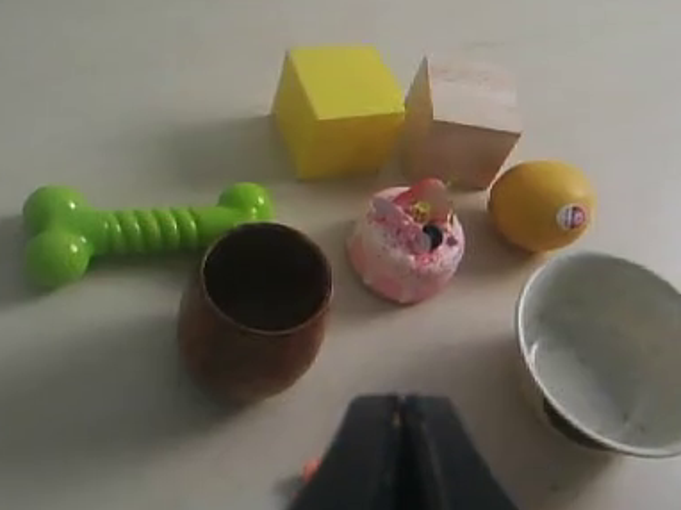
Depth estimate for pixel <104, 13>, please.
Options: 59.5 centimetres | 18.8 centimetres | 10.5 centimetres | 33.4 centimetres
Answer: 59.5 centimetres
Depth estimate for pixel <45, 49>, please.
Options: 56.5 centimetres | 26.6 centimetres | 12.5 centimetres | 5.9 centimetres
Answer: 56.5 centimetres
Depth estimate for pixel <186, 56>, please.
Options: 59.0 centimetres | 33.7 centimetres
Answer: 59.0 centimetres
Depth estimate for pixel <234, 503>, please.
Options: 17.9 centimetres | 43.0 centimetres | 11.5 centimetres | 27.7 centimetres
Answer: 43.0 centimetres
